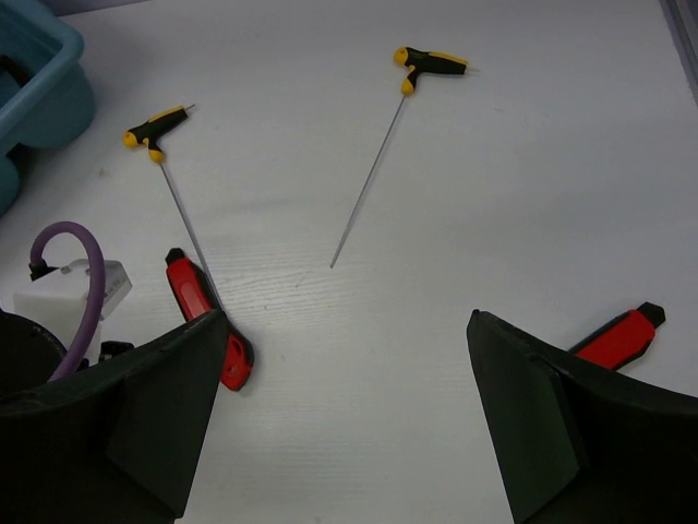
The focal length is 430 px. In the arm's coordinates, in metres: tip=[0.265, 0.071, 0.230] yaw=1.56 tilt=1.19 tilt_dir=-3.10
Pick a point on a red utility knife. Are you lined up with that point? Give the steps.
Red utility knife: at (190, 284)
Spot straight below the gripper: (391, 371)
Offset right in the picture ≈ -0.182 m
Offset up in the picture ≈ 0.080 m
Picture right, in the arm's axes = (cos(yaw), sin(yaw)) = (cos(1.56), sin(1.56)) = (0.011, 1.000)
Picture up, in the arm's axes = (-sin(yaw), cos(yaw)) = (-1.000, 0.011)
Move = offset right × picture right + offset up × picture up = -0.182 × (0.011, 1.000) + 0.080 × (-1.000, 0.011) = (-0.082, -0.181) m
New position = tip + move = (0.265, 0.071) + (-0.082, -0.181) = (0.183, -0.110) m
Distance to move = √((-0.082)² + (-0.181)²) = 0.199 m
Lined up (within 0.02 m)? 0.199 ≥ 0.02, so no
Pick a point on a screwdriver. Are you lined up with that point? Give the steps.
Screwdriver: at (420, 62)
Spot straight below the gripper: (391, 371)
Offset right in the picture ≈ 0.044 m
Offset up in the picture ≈ 0.306 m
Picture right, in the arm's axes = (cos(yaw), sin(yaw)) = (cos(1.56), sin(1.56)) = (0.011, 1.000)
Picture up, in the arm's axes = (-sin(yaw), cos(yaw)) = (-1.000, 0.011)
Move = offset right × picture right + offset up × picture up = 0.044 × (0.011, 1.000) + 0.306 × (-1.000, 0.011) = (-0.306, 0.047) m
New position = tip + move = (0.265, 0.071) + (-0.306, 0.047) = (-0.041, 0.118) m
Distance to move = √((-0.306)² + 0.047²) = 0.310 m
Lined up (within 0.02 m)? 0.310 ≥ 0.02, so no
